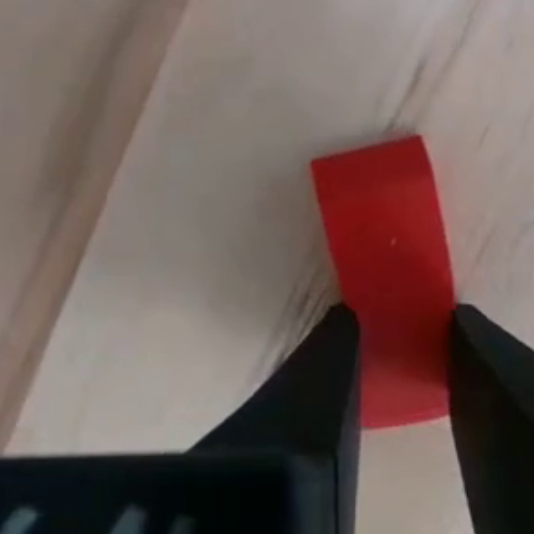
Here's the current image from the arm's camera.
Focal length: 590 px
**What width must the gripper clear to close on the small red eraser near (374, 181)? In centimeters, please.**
Close to 1.7cm.

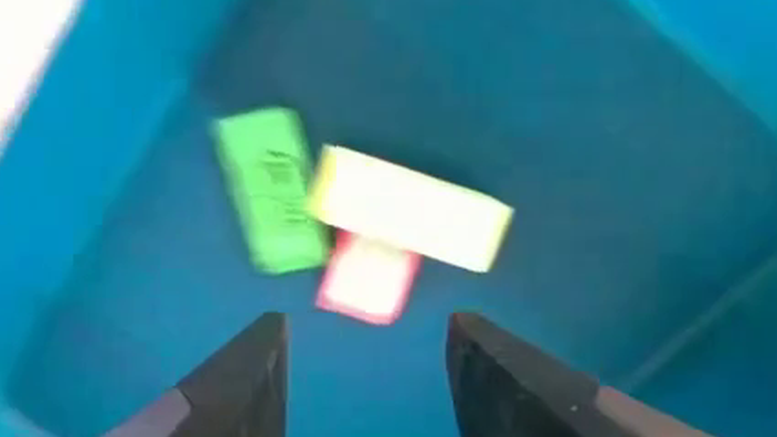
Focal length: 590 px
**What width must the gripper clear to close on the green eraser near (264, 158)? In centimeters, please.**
Close to 2.2cm.

